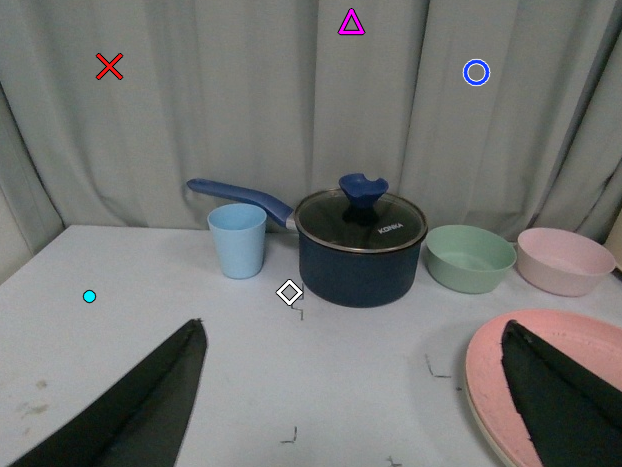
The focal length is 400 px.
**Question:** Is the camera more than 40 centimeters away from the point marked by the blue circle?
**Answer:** yes

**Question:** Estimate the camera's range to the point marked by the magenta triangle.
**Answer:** 45.8 centimeters

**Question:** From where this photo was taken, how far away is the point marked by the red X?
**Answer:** 49.5 centimeters

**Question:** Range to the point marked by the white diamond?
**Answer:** 52.9 centimeters

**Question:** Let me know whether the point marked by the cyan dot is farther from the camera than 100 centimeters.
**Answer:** no

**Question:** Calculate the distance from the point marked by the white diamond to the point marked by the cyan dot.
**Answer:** 26.1 centimeters

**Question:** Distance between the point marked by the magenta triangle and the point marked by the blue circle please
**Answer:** 16.4 centimeters

